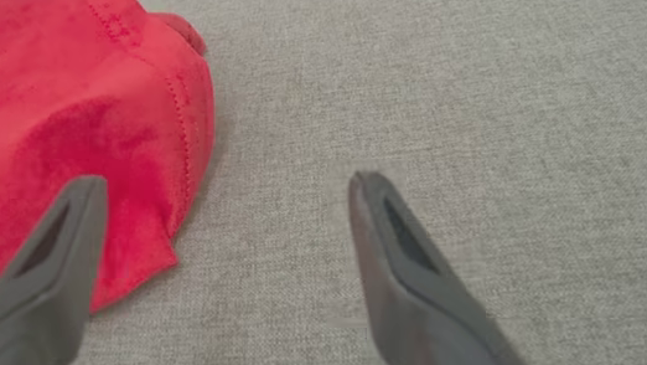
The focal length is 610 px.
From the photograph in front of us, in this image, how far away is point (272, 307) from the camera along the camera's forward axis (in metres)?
0.166

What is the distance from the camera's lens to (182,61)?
196mm

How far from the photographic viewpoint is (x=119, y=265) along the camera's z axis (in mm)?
171

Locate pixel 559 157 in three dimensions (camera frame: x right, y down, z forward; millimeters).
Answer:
(71, -8, 190)

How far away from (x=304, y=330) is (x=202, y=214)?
2.20 inches

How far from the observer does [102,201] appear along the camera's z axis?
10.3cm

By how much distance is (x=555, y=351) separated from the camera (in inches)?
5.82

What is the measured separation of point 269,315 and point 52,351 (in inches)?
3.45

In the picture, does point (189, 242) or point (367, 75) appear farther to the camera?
point (367, 75)

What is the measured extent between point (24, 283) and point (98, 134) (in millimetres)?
103

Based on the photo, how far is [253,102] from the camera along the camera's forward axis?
0.768ft

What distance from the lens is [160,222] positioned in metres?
0.180

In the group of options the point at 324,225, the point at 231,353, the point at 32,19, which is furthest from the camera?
the point at 32,19

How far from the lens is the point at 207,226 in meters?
0.190

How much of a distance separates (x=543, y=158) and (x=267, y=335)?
0.323 feet

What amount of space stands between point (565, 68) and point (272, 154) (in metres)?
0.106

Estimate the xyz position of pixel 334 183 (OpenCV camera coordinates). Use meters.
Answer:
(0.004, 0.000, 0.195)

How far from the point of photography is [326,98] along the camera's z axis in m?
0.227

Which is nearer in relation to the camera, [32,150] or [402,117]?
[32,150]

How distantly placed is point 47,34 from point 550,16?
0.625 ft

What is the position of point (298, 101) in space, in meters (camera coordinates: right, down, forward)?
(-0.009, -0.031, 0.229)

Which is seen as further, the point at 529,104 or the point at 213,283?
the point at 529,104

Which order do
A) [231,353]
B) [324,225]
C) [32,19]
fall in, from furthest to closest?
[32,19]
[324,225]
[231,353]
